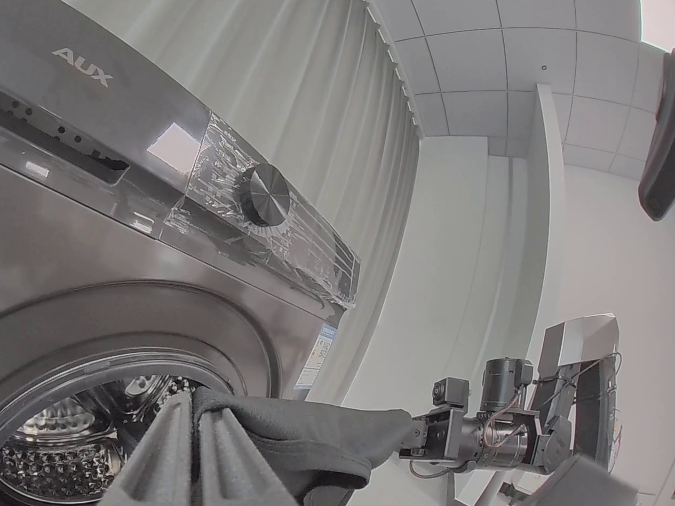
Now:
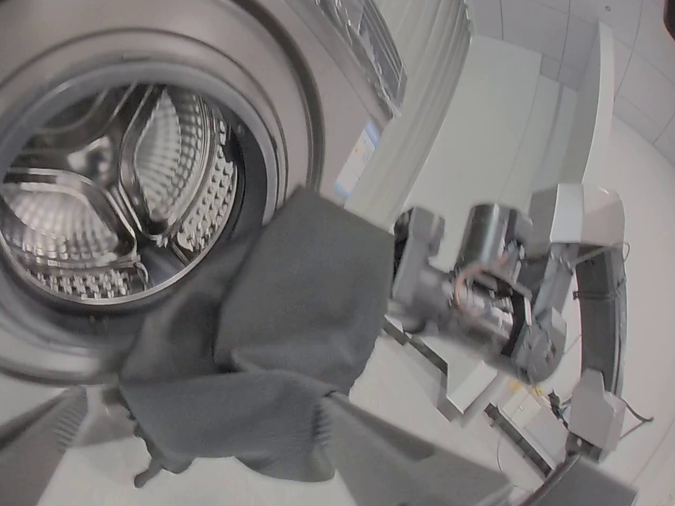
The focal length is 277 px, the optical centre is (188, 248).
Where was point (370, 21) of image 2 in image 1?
[319, 244]
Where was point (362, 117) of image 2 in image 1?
[316, 326]
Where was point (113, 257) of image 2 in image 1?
[90, 433]
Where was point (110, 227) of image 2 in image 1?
[87, 409]
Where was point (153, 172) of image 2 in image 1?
hidden
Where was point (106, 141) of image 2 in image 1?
hidden
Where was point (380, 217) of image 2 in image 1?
[359, 335]
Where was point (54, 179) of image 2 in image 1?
hidden
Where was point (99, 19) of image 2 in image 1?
[63, 339]
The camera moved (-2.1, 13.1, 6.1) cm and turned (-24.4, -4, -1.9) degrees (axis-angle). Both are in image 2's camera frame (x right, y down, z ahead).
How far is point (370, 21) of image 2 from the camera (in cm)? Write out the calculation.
In image 1: (319, 244)
Lens distortion: too large to triangulate
Depth ~ 22.6 cm
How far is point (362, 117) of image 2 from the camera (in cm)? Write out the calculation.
In image 1: (316, 326)
Lens distortion: too large to triangulate
Depth ~ 30.5 cm
